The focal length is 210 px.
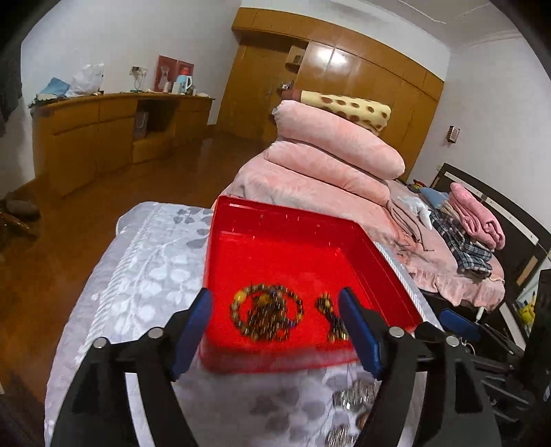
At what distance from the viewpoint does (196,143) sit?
7.883ft

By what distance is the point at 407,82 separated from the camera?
218.0 cm

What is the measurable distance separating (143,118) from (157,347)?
194.3cm

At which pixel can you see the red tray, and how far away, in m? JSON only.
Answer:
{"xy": [286, 220], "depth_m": 0.344}

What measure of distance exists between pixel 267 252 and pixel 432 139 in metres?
3.573

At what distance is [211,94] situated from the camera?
111.93 inches

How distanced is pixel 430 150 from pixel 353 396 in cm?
354.5

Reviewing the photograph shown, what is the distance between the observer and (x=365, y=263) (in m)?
0.332

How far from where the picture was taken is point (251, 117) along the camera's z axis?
131.43 inches

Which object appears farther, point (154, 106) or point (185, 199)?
point (154, 106)

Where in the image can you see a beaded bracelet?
(267, 316)

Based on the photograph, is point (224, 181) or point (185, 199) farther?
point (224, 181)

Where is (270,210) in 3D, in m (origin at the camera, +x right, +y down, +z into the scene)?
(-0.007, -0.037, 0.329)

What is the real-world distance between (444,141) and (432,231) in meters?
2.350

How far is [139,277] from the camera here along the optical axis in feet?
0.699

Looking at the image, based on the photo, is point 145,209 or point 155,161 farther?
point 155,161

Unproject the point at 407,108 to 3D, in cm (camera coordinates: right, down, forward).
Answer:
(207.8, -198.9, 242.1)

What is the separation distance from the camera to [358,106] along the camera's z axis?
79.0cm

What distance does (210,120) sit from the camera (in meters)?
3.237
